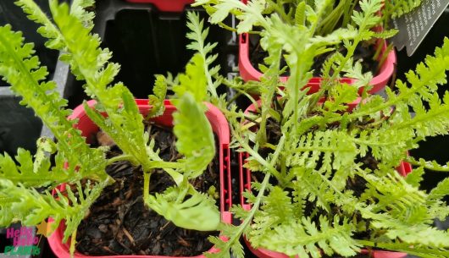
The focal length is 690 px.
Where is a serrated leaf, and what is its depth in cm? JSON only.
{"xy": [193, 134], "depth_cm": 28.2}
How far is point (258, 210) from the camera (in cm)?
37.8
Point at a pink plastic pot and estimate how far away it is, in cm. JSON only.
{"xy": [317, 80], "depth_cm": 44.1}
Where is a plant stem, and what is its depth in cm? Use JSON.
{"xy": [249, 216], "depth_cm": 36.7}
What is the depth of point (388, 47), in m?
0.455
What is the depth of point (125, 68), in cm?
51.7
